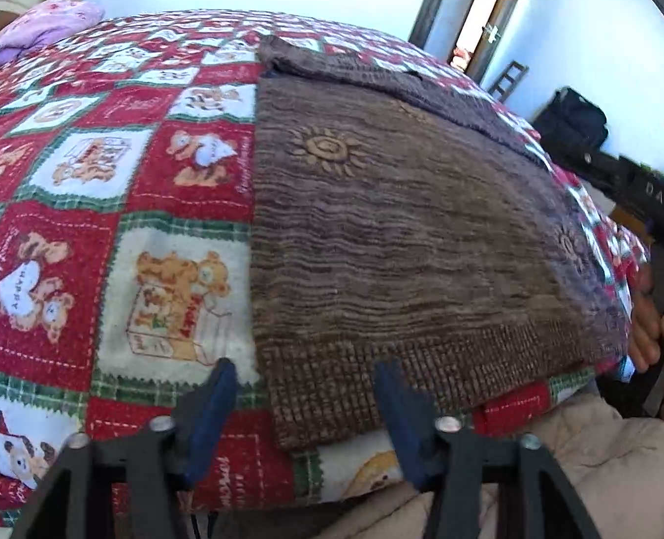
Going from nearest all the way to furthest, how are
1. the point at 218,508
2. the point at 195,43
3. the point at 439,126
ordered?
the point at 218,508
the point at 439,126
the point at 195,43

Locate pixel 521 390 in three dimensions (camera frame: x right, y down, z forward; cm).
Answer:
(11.4, 6.8, 14.0)

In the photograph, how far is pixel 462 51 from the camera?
304.4 cm

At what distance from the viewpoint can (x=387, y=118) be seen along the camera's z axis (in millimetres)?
250

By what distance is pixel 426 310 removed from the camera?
0.147m

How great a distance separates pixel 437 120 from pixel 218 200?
0.270m

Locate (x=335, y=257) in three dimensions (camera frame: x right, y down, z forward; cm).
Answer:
(0.2, -0.6, 14.6)

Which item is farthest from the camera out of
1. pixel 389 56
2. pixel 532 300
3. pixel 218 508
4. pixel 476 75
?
pixel 476 75

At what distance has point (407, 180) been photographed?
19.7cm

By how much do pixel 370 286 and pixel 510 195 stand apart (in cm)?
19.8

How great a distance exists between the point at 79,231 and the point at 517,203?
0.326 meters

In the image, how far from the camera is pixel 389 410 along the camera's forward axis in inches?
3.44

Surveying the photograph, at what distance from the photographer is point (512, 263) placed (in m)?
0.190

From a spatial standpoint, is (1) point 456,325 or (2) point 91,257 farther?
(1) point 456,325

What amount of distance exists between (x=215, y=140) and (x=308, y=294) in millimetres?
120

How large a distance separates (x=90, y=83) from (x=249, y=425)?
14.70 inches

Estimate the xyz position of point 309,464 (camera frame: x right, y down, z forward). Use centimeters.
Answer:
(-0.7, 7.5, 9.8)

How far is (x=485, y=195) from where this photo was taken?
224mm

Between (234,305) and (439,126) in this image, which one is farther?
(439,126)

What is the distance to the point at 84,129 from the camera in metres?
0.147

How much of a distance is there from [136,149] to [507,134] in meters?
0.467

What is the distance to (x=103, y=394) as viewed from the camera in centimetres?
8.2

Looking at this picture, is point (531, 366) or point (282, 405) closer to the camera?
point (282, 405)
